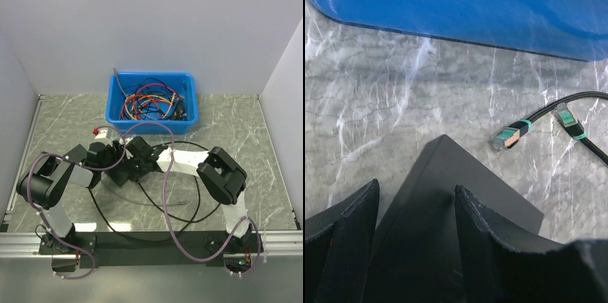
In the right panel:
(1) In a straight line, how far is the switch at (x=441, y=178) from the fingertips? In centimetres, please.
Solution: 1.6 cm.
